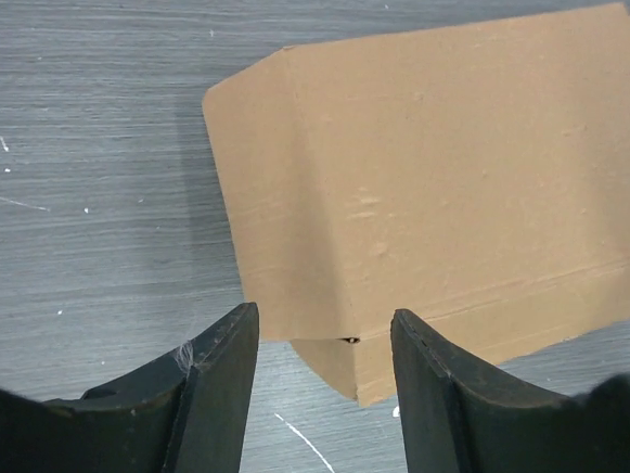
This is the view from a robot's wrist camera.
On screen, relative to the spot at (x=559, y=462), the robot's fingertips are higher.
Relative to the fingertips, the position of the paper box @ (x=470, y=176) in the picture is higher.
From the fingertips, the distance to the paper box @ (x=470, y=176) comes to 17.3 centimeters.
